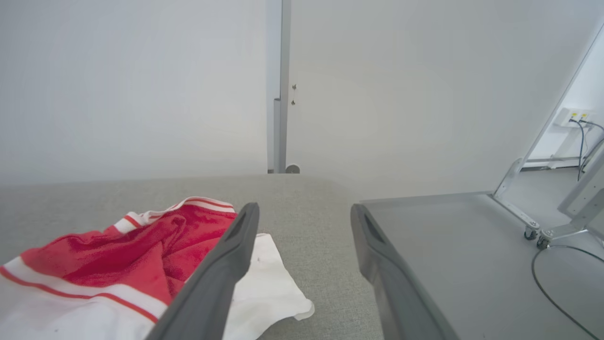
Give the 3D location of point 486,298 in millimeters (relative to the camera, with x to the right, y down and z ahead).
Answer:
(548, 329, 675)

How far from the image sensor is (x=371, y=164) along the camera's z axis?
0.777m

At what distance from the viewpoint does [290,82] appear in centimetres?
57.4

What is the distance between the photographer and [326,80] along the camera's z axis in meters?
0.591

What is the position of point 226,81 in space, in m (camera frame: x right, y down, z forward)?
(-0.166, -0.232, 0.509)

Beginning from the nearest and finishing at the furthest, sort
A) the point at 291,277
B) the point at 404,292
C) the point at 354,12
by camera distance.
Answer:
1. the point at 404,292
2. the point at 291,277
3. the point at 354,12

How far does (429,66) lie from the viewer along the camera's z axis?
2.079ft

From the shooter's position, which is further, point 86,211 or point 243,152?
point 243,152

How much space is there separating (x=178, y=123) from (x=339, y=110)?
0.408 metres

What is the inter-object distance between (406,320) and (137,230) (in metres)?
0.239

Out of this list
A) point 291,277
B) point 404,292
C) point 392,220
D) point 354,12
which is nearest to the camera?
point 404,292

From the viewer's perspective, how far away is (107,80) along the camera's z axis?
1.461ft

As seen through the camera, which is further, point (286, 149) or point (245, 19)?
point (286, 149)

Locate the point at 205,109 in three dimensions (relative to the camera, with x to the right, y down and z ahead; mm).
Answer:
(-218, -177, 524)

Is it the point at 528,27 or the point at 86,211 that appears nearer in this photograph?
the point at 86,211

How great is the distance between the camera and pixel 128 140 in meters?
0.510

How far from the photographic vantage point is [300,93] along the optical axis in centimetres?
59.5

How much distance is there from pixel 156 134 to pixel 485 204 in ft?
4.452

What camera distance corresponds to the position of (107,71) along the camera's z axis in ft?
1.436

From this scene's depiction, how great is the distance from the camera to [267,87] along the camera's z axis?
544 millimetres

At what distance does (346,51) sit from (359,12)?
3.25 inches

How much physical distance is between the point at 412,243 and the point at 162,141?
84.9 cm

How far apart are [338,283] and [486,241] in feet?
3.020
